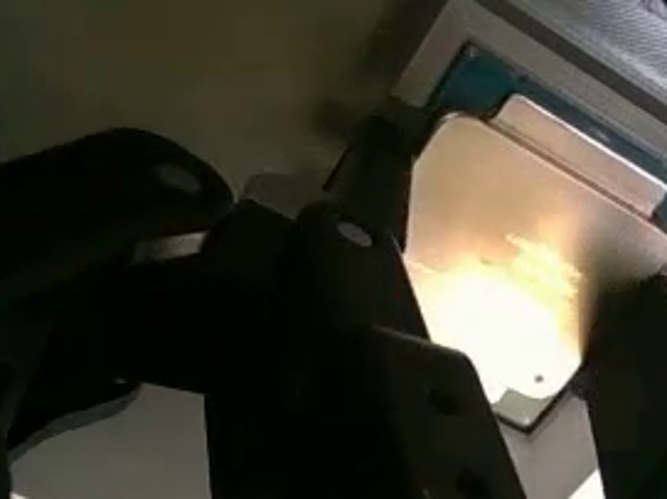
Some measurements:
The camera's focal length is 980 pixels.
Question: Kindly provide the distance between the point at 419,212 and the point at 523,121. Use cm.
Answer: Approximately 2.0 cm.

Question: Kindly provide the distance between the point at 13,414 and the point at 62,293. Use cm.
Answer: Approximately 1.2 cm.

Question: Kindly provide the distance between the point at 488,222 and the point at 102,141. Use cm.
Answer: Approximately 5.7 cm.

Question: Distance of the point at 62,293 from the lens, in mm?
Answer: Approximately 95 mm.

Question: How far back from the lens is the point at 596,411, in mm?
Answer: Approximately 142 mm.

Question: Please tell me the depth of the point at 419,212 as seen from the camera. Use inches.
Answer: Approximately 5.5 in.

